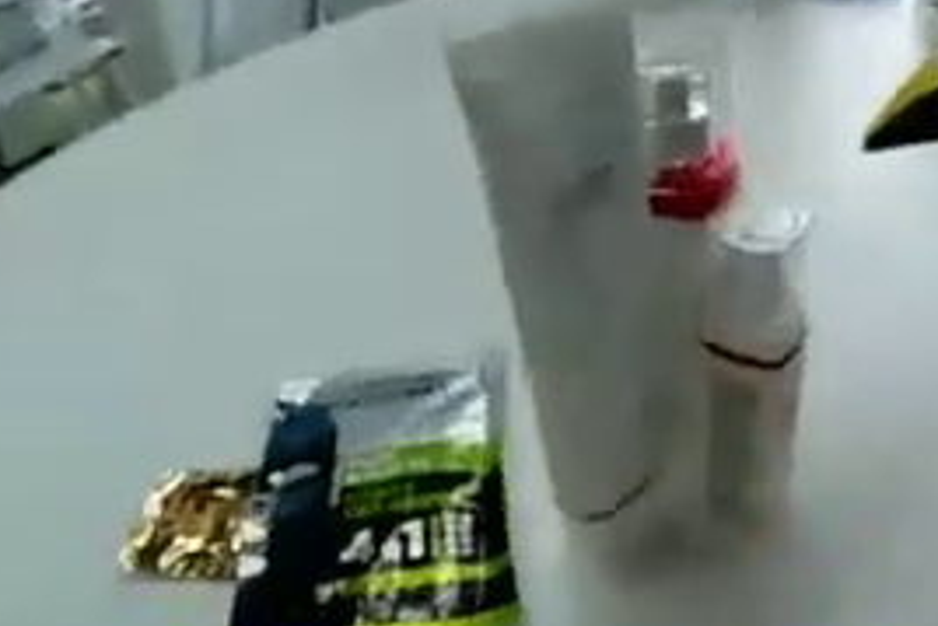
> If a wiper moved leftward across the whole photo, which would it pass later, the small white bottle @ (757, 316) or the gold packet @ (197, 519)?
the gold packet
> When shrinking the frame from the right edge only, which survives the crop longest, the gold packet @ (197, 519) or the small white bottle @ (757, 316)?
the gold packet
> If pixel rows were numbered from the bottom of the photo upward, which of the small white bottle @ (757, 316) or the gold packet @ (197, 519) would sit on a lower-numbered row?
the gold packet
